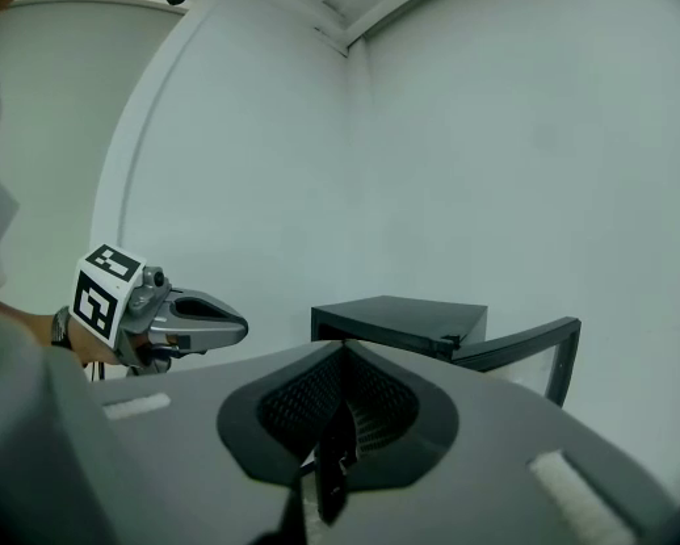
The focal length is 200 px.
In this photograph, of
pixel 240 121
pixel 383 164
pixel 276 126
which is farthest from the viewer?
pixel 383 164

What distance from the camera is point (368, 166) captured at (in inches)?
34.72

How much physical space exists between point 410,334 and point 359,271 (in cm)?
60.8

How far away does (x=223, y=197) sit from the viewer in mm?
610

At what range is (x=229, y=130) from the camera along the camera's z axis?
0.583 meters

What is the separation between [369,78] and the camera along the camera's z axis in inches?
33.52

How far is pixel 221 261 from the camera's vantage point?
624mm

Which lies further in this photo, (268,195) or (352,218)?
(352,218)

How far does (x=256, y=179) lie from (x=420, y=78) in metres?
0.909

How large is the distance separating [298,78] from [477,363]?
1284 mm

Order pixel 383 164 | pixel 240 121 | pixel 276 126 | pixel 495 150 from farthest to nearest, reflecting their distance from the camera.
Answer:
pixel 383 164, pixel 276 126, pixel 240 121, pixel 495 150

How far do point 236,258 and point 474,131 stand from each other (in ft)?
3.234

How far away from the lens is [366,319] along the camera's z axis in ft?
1.449

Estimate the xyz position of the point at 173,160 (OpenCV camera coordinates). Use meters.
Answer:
(-0.560, -0.352, 0.487)

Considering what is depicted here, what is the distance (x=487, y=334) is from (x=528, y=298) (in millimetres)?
177

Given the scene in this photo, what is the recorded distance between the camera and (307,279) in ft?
2.746

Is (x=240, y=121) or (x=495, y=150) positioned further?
(x=240, y=121)

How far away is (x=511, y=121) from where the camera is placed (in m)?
0.425

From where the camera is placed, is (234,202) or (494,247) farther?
(234,202)

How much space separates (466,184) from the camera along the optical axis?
0.587 metres

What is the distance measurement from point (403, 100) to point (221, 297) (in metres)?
1.162

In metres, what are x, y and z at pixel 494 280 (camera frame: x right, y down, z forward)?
(0.500, 0.038, 0.549)

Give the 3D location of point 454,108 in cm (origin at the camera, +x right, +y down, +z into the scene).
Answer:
(46.4, -65.0, 56.5)
